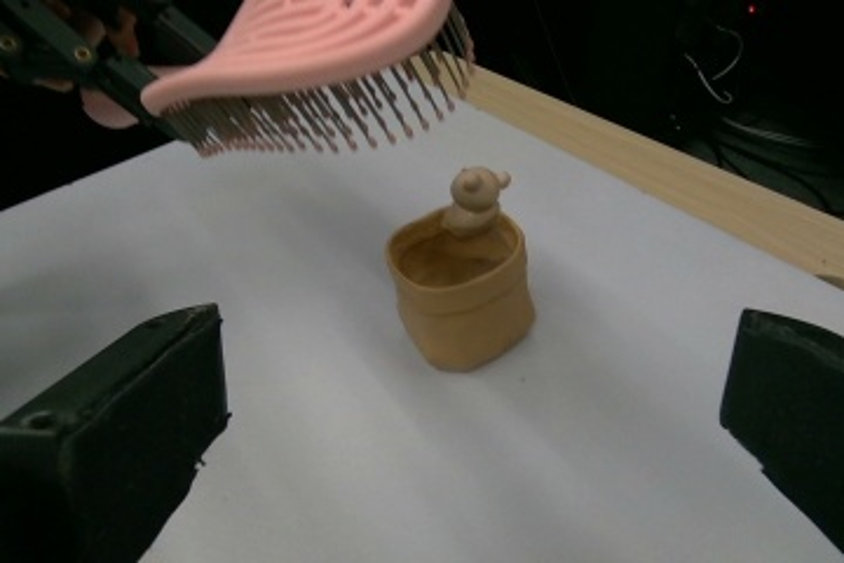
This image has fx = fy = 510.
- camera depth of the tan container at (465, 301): 266 mm.
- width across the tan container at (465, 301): 73 mm.
